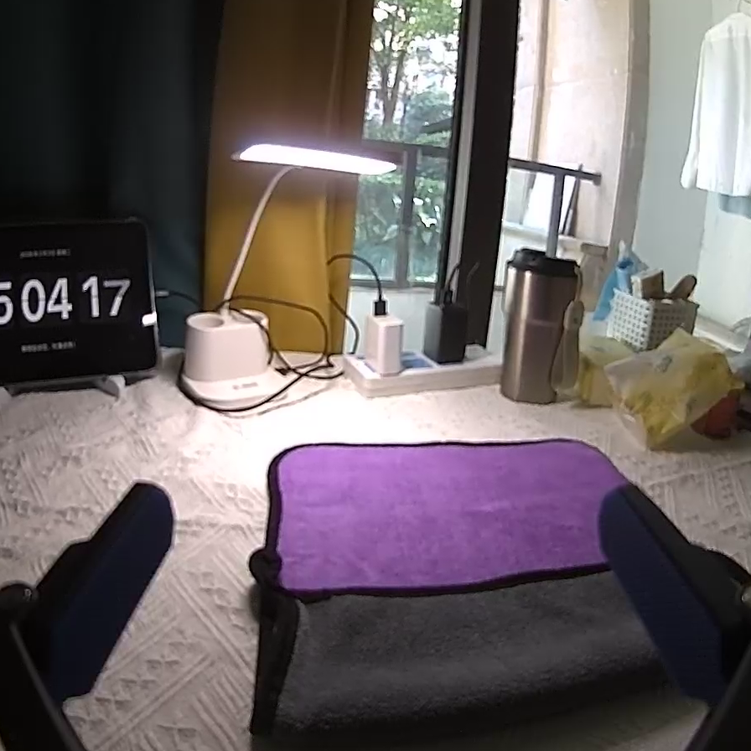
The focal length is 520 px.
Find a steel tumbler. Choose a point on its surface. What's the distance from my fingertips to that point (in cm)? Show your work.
Where the fingertips would meet: at (379, 479), depth ≈ 13.1 cm
Steel tumbler: at (538, 328), depth ≈ 53.5 cm
Forward = object depth - fingertip depth = 53.5 - 13.1 = 40.4 cm
Right of the fingertips ≈ 17.0 cm
Down from the fingertips ≈ -5.4 cm
Straight-line distance = √(forward² + right² + down²) = √(40.4² + 17.0² + (-5.4)²) = 44.2 cm
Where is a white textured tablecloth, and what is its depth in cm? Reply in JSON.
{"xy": [33, 516], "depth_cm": 28.2}
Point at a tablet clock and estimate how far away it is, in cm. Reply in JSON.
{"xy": [50, 304], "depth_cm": 46.3}
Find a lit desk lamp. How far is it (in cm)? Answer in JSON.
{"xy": [235, 357], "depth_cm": 52.8}
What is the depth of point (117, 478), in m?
0.349
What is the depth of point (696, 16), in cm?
166.8
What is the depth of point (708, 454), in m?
0.445
